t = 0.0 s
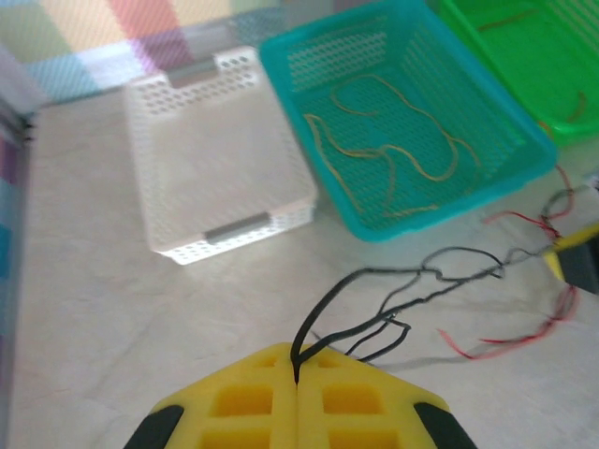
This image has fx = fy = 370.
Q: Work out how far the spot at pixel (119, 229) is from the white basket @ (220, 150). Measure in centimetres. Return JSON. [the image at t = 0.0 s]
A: {"answer_cm": 19.2}
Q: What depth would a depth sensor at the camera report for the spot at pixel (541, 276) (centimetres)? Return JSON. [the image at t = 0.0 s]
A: {"answer_cm": 46.2}
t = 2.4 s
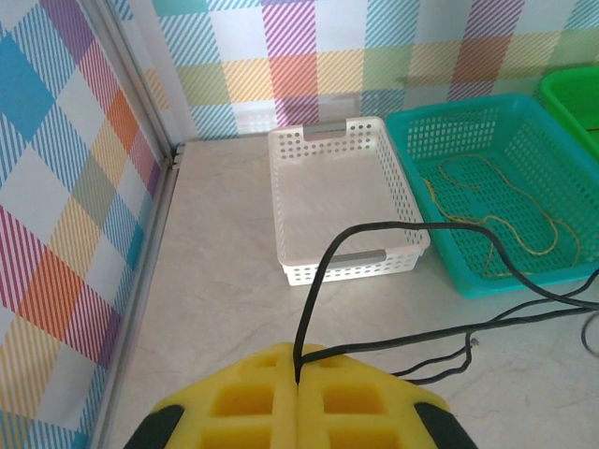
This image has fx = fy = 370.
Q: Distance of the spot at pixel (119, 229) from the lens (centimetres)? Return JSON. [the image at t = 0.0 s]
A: {"answer_cm": 53.3}
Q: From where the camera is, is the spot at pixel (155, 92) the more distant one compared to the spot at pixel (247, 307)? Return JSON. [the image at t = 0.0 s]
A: {"answer": true}
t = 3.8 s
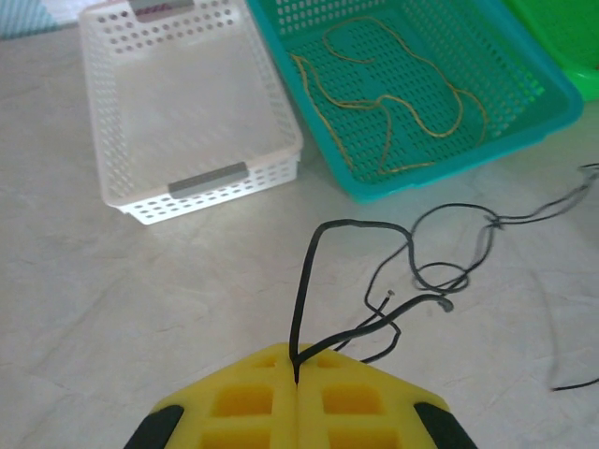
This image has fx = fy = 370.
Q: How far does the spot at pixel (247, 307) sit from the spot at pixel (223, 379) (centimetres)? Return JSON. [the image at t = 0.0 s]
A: {"answer_cm": 40.9}
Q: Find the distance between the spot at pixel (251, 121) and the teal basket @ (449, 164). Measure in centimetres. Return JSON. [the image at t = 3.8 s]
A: {"answer_cm": 25.9}
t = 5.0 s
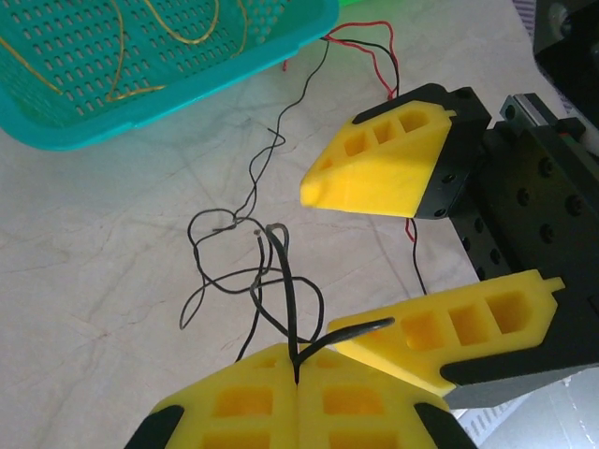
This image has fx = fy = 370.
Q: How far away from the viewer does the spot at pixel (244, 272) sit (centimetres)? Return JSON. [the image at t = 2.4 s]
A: {"answer_cm": 58.6}
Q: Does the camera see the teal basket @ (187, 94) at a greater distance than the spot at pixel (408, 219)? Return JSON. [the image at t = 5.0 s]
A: {"answer": false}
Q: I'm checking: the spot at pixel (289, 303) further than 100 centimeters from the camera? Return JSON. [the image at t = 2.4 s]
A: {"answer": false}
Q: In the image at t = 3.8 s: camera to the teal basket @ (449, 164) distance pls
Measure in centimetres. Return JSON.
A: {"answer_cm": 33.6}
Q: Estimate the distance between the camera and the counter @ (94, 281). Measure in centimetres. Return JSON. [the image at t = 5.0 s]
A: {"answer_cm": 29.9}
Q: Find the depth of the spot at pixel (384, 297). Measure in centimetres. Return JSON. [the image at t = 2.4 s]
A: {"answer_cm": 54.1}
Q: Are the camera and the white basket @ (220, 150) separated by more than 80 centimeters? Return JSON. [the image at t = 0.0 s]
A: {"answer": false}
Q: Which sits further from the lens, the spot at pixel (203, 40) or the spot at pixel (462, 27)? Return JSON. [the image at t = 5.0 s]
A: {"answer": "spot at pixel (462, 27)"}
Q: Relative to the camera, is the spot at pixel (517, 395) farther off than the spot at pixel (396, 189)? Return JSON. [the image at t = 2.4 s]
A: {"answer": false}
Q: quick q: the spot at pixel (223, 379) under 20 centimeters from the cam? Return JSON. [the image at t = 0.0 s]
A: {"answer": true}
